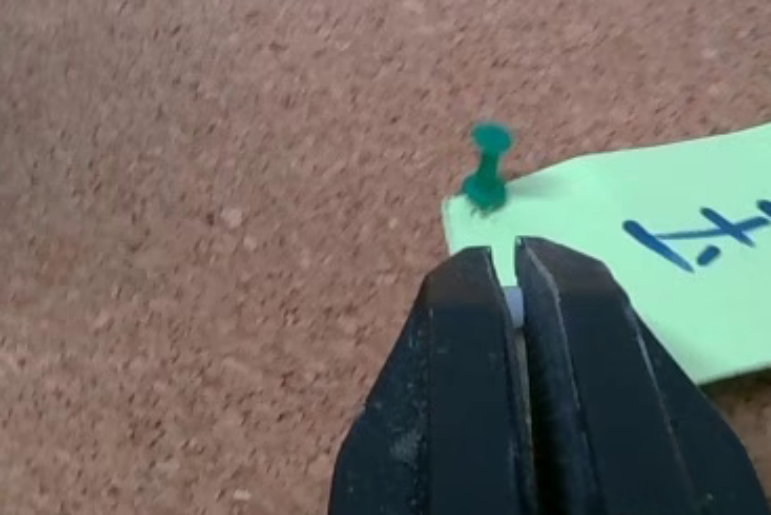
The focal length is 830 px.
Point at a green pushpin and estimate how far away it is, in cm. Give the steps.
Pixel: (488, 167)
Edges: (481, 210), (491, 123)
Size in pixels = √((491 − 481)² + (210 − 123)²) = 88 px
Physical size ≈ 1.5 cm
Distance = focal length × physical size / size in pixels = 830 × 1.5 / 88 = 14.1 cm
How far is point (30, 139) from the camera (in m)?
0.161
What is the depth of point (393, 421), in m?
0.070
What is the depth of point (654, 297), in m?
0.113
